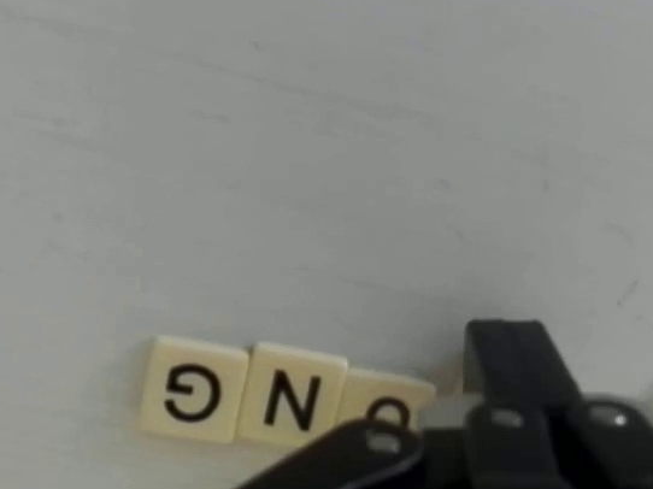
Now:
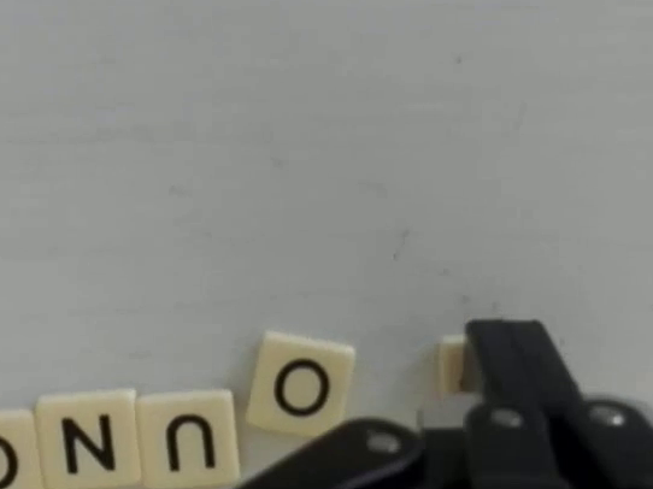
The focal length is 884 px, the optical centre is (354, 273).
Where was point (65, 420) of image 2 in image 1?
[278, 372]
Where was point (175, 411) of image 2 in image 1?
[381, 391]
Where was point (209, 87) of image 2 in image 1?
[517, 97]
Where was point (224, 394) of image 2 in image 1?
[431, 388]
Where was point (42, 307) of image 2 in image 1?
[290, 258]
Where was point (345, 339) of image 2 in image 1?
hidden
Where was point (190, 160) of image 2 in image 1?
[477, 160]
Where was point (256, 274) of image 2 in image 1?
[497, 283]
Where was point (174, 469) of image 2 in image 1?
hidden
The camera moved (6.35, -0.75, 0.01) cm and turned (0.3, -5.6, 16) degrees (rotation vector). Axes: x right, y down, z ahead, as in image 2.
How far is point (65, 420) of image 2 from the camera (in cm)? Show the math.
Match in image 1: (278, 372)
Lens distortion: small
Corrected for the turn = (278, 372) rotated by (-0.3, 5.6, -16) degrees = (394, 382)
Parallax in x = 394 - 65 = 329 px
Pixels from centre = 394 - 354 = 40 px
Depth = (focal length · move right - pixels from centre · move ahead) / parallax = (884 · 6.35 - 40 · 0.01) / 329 = (5613.4 - 0.4) / 329 = 5613 / 329 = 17.1 cm
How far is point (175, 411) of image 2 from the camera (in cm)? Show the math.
Match in image 1: (381, 391)
Lens distortion: small
Corrected for the turn = (381, 391) rotated by (-0.3, 5.6, -16) degrees = (500, 373)
Parallax in x = 500 - 175 = 325 px
Pixels from centre = 500 - 354 = 146 px
Depth = (focal length · move right - pixels from centre · move ahead) / parallax = (884 · 6.35 - 146 · 0.01) / 325 = (5613.4 - 1.46) / 325 = 5611.94 / 325 = 17.3 cm
